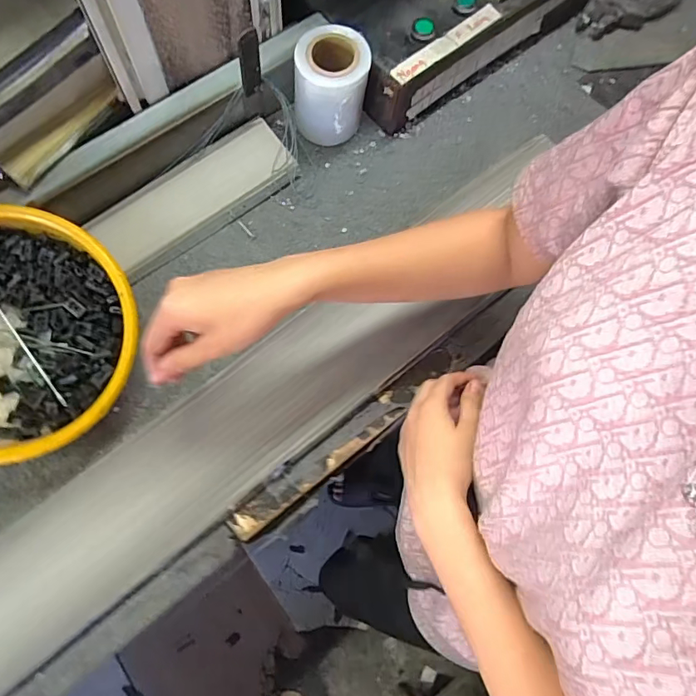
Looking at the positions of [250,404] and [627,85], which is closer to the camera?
[250,404]

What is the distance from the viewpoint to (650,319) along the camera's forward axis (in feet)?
0.790

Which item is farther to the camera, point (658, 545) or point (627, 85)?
point (627, 85)

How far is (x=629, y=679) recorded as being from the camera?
0.217m

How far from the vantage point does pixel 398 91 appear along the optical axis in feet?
1.851

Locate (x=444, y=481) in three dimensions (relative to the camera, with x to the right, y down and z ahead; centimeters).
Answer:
(7.8, 11.1, 41.8)

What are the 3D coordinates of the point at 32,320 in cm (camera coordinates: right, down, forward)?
(-31.0, -2.7, 44.5)

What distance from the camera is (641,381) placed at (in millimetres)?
247

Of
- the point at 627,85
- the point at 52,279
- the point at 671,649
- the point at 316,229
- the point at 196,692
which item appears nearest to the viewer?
the point at 671,649

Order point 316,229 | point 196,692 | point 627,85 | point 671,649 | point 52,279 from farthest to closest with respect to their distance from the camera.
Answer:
1. point 196,692
2. point 627,85
3. point 316,229
4. point 52,279
5. point 671,649

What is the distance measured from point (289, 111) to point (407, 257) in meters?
0.334

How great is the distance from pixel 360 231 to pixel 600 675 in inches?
18.62

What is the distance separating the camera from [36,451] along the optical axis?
0.420 m

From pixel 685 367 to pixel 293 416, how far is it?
13.78 inches

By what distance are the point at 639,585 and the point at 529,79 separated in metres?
0.674

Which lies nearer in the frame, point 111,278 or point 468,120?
point 111,278

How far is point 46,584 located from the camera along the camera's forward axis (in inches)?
16.96

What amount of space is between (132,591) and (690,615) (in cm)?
43.5

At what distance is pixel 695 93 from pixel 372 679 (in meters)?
1.382

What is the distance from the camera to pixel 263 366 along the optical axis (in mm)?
507

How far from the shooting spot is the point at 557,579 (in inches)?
10.33

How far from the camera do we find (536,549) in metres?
0.293

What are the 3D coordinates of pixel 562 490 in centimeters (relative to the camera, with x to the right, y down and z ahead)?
(11.8, 7.9, 28.5)
